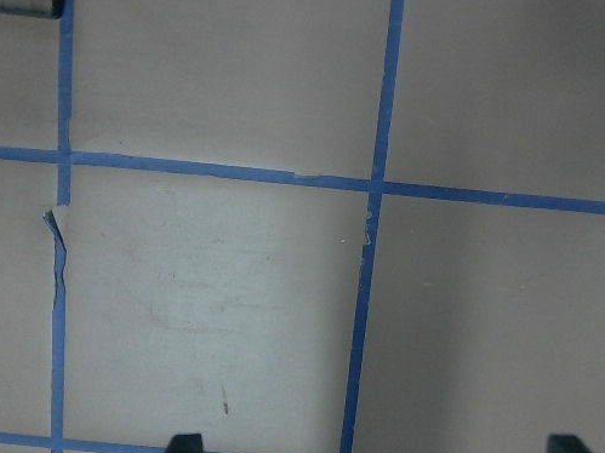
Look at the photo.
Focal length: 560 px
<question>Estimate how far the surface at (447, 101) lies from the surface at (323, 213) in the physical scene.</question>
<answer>Approximately 12.8 centimeters.</answer>
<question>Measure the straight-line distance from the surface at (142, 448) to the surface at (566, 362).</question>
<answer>Approximately 36.1 centimeters.</answer>
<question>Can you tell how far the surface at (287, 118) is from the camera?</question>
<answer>Approximately 43.3 centimeters.</answer>
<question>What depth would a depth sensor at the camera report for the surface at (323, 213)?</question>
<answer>Approximately 44.2 centimeters.</answer>
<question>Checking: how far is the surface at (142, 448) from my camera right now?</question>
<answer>Approximately 47.2 centimeters.</answer>
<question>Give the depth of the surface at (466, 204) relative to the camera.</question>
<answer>Approximately 43.7 centimeters.</answer>
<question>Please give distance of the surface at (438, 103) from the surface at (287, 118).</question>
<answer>Approximately 11.5 centimeters.</answer>
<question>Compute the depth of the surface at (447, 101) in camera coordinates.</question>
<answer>Approximately 42.7 centimeters.</answer>
